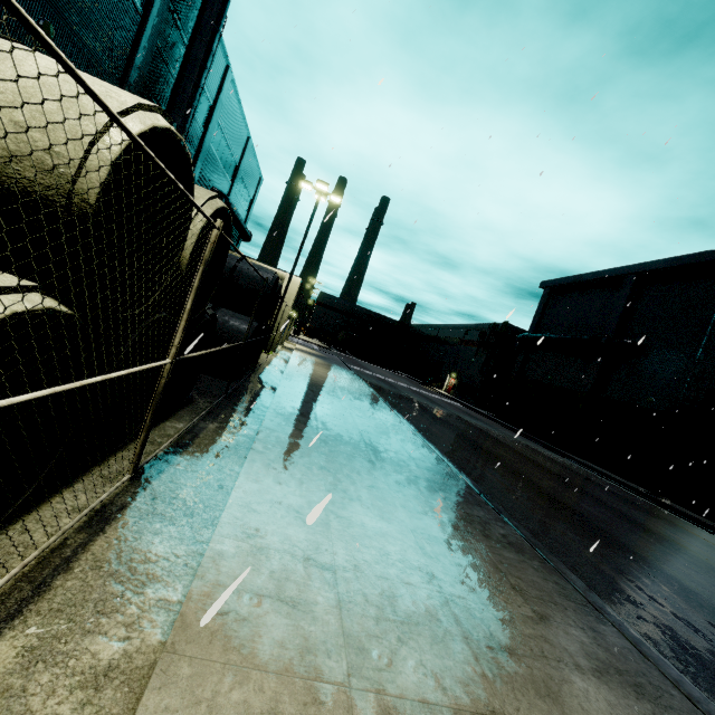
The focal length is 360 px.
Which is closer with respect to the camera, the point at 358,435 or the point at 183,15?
the point at 358,435

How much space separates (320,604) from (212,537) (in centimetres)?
118

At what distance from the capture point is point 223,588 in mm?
2875

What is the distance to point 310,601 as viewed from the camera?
3.07 m

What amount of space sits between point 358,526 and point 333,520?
0.34 metres

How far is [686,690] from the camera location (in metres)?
3.70

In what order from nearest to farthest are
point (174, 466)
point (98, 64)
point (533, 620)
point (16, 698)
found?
point (16, 698) < point (533, 620) < point (174, 466) < point (98, 64)

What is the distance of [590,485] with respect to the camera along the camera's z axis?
17.2 meters

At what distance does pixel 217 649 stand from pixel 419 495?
4.73 meters

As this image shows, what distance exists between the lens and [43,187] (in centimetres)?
242

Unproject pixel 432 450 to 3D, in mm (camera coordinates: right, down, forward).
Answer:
(2261, 2797, 10719)

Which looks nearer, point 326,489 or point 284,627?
point 284,627

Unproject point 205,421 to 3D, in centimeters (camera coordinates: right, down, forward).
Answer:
(-288, 121, 675)

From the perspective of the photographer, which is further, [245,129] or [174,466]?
[245,129]

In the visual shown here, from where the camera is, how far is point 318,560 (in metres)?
3.66

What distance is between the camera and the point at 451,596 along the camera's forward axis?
12.8 ft

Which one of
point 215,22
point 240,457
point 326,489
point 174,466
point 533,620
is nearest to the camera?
point 533,620

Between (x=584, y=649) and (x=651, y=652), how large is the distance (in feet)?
3.68

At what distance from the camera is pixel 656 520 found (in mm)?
14461

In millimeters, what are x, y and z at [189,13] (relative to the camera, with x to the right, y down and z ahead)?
(-7459, -15240, 15859)

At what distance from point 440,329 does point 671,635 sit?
2367 inches

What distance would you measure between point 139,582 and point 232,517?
1.07m

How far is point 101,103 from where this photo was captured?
173cm
